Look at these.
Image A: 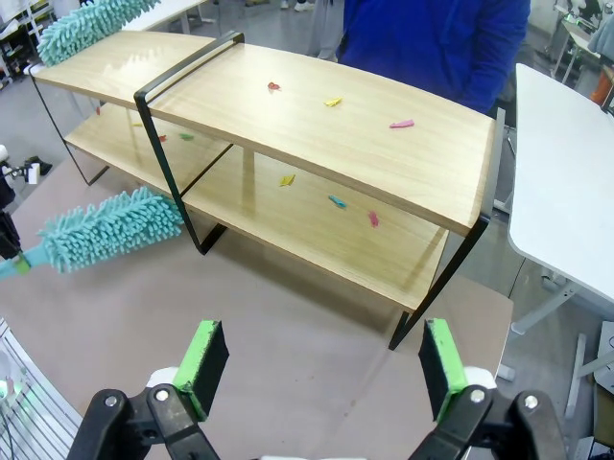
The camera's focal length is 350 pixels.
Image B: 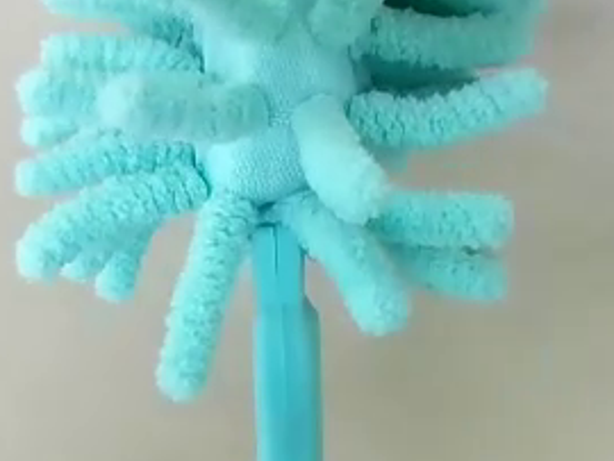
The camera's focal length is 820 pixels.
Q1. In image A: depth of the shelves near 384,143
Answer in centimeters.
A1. 34 cm

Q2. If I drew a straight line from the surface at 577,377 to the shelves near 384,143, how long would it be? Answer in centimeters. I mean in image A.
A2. 162 cm

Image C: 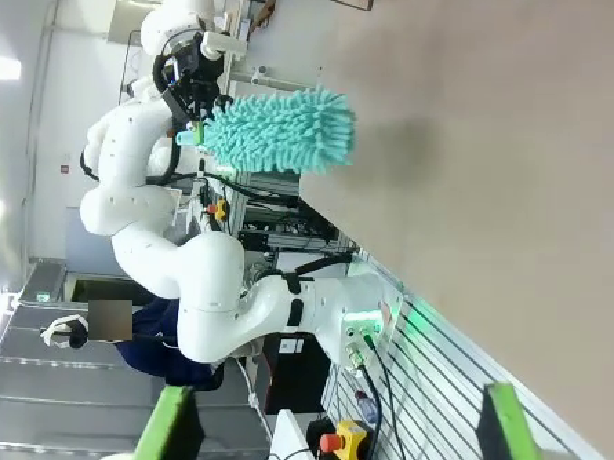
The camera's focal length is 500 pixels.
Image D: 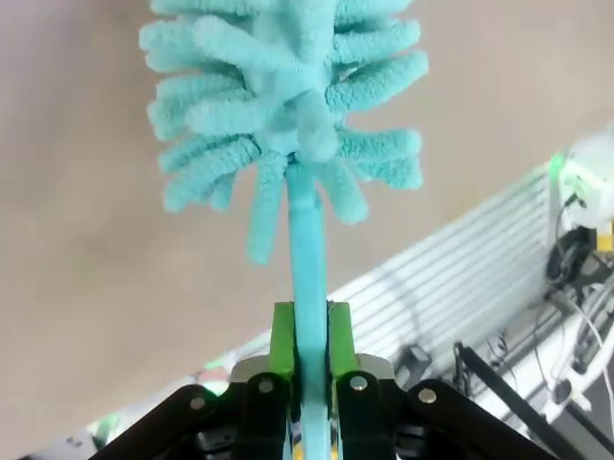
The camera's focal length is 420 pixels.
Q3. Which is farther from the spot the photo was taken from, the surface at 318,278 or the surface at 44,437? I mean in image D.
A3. the surface at 44,437

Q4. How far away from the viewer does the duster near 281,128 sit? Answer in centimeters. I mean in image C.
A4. 62 cm

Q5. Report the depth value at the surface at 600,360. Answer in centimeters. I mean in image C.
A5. 36 cm

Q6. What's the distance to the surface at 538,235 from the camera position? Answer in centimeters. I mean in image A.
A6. 69 cm

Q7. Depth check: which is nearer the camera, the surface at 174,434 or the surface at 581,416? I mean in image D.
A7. the surface at 174,434

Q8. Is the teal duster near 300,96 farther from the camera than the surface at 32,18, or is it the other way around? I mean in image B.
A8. the surface at 32,18

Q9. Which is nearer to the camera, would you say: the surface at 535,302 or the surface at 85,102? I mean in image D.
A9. the surface at 85,102

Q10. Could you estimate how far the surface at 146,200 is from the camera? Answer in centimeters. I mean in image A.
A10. 57 cm

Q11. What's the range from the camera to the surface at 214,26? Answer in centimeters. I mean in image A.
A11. 314 cm

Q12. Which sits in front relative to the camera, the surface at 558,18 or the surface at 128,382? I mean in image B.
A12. the surface at 558,18

